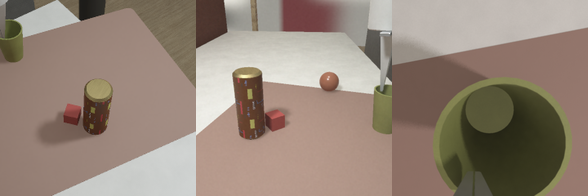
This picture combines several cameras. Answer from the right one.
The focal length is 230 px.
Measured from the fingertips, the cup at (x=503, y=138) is 2.5 inches away.
